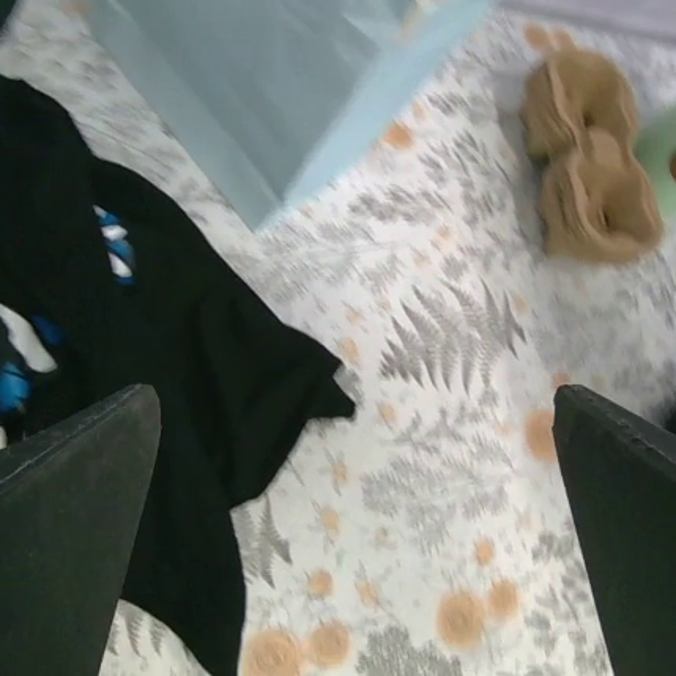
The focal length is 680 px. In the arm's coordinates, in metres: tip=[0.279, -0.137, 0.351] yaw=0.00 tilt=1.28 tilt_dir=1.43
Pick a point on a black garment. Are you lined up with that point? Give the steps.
Black garment: pixel (182, 333)
Where the gripper would land if it went straight down: (136, 509)
Offset right in the picture: about 0.011 m
Offset up in the picture: about 0.112 m
Picture right, in the arm's axes = (cos(yaw), sin(yaw)) = (cos(0.00), sin(0.00)) = (1.000, 0.000)
Picture up, in the arm's axes = (-sin(yaw), cos(yaw)) = (0.000, 1.000)
Move = offset right * picture right + offset up * picture up = 0.011 * (1.000, 0.000) + 0.112 * (0.000, 1.000) = (0.011, 0.112) m
Goal = tip + move = (0.279, -0.137) + (0.011, 0.112) = (0.290, -0.025) m
Distance to move = sqrt(0.011^2 + 0.112^2) = 0.113 m
Lined up (within 0.02 m)? 0.113 >= 0.02, so no
